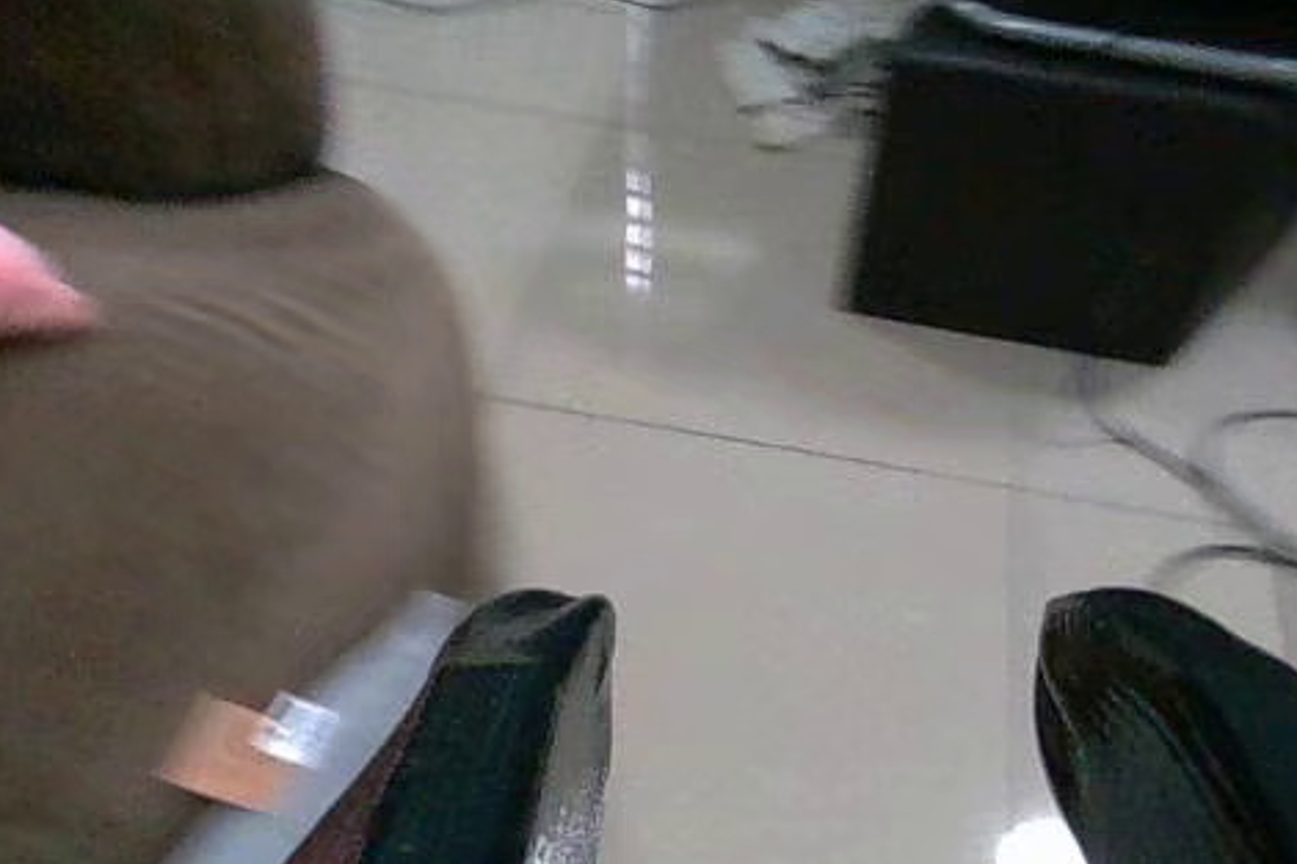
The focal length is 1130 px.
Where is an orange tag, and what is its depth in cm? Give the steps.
Position in the image: (219, 760)
Edge pixels: (182, 731), (286, 783)
Apparent size = sqrt((286 - 182)**2 + (783 - 731)**2) = 116 px
Actual size ~ 5.5 cm
Depth = focal length * actual size / apparent size = 1130 * 5.5 / 116 = 53.6 cm
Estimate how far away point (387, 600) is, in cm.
60.8
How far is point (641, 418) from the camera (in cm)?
112.7
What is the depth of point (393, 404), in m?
0.644
